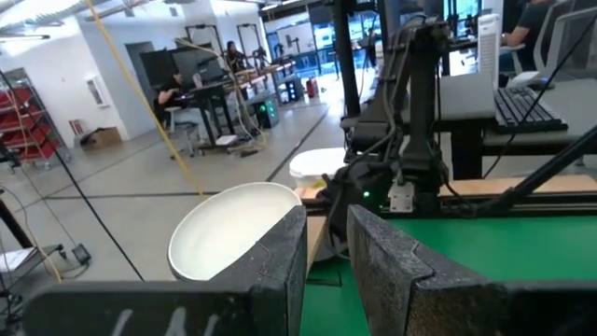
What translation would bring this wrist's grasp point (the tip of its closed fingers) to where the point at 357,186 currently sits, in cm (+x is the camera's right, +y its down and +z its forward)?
(7.3, 0.6, 33.7)

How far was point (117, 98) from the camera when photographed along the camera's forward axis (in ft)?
19.312

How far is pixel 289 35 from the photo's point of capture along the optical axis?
5.324m

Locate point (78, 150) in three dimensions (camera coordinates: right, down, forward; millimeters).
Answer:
(-4647, -427, 6220)

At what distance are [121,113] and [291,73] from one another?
348.4 cm

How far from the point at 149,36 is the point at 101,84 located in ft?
4.196

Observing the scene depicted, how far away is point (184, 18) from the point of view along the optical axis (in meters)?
5.656

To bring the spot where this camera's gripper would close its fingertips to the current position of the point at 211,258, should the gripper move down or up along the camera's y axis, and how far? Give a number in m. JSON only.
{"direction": "down", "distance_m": 0.102}

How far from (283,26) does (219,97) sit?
2.050 meters

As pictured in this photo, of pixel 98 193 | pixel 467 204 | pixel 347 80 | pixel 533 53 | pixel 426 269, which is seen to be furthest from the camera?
pixel 98 193

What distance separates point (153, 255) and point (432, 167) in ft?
7.616

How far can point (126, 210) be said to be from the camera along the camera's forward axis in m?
3.197

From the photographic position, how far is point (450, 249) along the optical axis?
1.876 ft

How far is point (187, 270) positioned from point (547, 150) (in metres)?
0.875

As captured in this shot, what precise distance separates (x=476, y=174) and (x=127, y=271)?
92.90 inches

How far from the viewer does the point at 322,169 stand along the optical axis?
5.295 ft

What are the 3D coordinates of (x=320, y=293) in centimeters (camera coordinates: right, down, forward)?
(3.5, 22.3, 54.5)

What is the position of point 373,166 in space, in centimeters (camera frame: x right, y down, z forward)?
(11.2, -0.7, 46.5)

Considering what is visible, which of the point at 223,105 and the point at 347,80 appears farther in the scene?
the point at 223,105

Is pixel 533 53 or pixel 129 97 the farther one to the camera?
pixel 129 97

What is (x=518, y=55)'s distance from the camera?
9.554 ft

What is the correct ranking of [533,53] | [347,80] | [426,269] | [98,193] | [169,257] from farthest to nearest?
1. [98,193]
2. [533,53]
3. [347,80]
4. [169,257]
5. [426,269]

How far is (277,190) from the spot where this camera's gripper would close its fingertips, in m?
0.366

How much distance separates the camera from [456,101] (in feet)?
3.038

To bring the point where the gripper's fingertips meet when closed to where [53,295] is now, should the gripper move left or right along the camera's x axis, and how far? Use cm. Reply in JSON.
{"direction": "left", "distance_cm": 3.9}

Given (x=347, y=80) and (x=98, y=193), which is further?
(x=98, y=193)

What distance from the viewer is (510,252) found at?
532 millimetres
